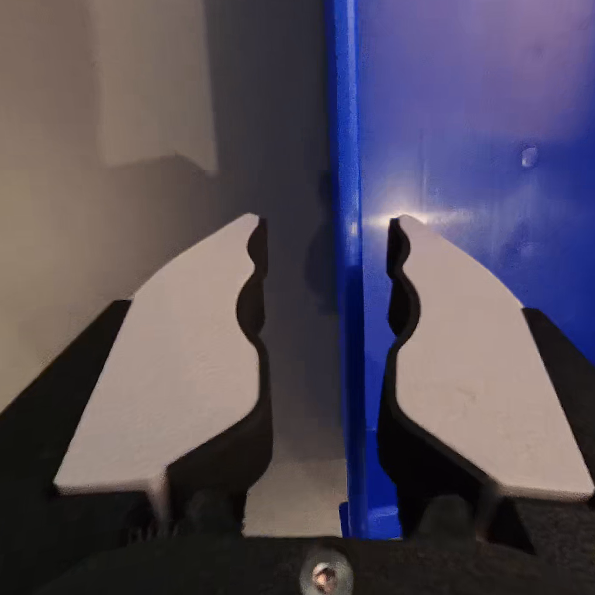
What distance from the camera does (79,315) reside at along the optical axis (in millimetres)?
213

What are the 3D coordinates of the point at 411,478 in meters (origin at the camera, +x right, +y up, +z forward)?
(0.018, -0.028, 0.075)

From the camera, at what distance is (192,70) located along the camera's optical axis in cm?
18.6

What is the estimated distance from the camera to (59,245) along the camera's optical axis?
0.668 ft

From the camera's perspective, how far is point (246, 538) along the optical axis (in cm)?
5.6

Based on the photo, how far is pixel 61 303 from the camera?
0.693ft

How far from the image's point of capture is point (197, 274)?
0.337 feet

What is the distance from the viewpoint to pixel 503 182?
0.209 metres

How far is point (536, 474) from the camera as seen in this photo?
0.212ft

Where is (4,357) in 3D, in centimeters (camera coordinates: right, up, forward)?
(-12.4, -2.4, 21.6)

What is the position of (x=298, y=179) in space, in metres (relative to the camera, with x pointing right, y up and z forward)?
(0.001, 0.053, 0.203)

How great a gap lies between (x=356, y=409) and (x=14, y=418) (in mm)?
80

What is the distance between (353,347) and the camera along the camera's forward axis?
12.8cm
